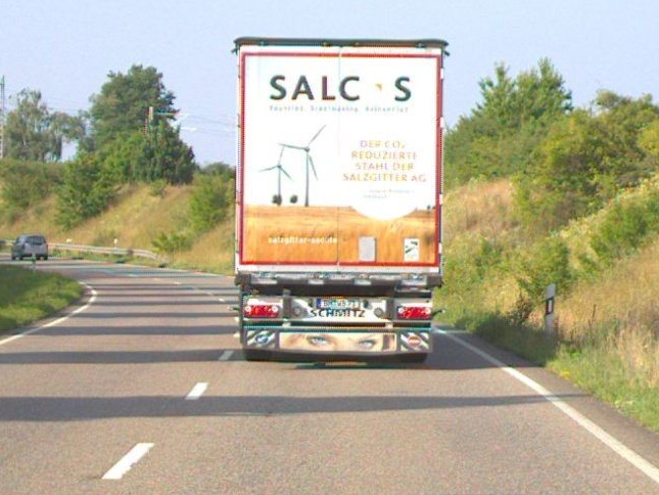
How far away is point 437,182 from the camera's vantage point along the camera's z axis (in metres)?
42.2

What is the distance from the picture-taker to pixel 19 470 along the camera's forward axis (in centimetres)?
2287

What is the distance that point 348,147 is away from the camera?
1660 inches

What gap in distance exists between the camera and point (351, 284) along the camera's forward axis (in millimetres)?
45627

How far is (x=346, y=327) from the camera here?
1661 inches

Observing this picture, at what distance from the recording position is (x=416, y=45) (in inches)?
1652

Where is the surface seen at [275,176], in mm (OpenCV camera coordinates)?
(-643, -839, 41801)

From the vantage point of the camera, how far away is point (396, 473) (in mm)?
22829

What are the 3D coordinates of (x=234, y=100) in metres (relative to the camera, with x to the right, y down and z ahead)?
(-1.13, -1.73, 41.79)

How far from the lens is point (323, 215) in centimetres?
4206

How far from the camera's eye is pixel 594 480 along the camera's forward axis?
2235 centimetres

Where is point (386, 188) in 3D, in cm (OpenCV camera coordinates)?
(69, -71, 4216)
